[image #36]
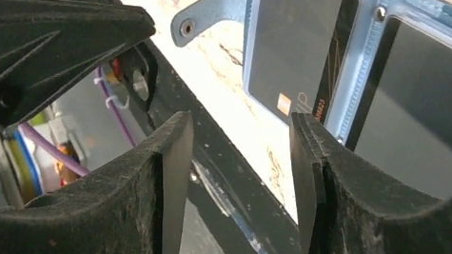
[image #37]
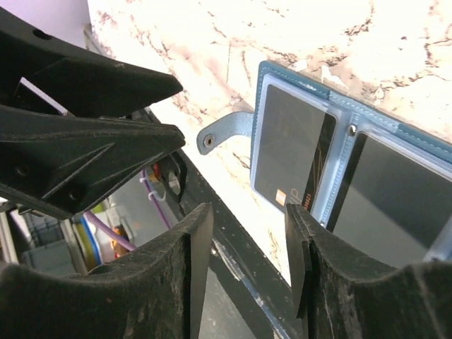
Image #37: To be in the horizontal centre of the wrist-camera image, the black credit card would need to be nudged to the left.
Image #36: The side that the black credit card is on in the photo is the right.
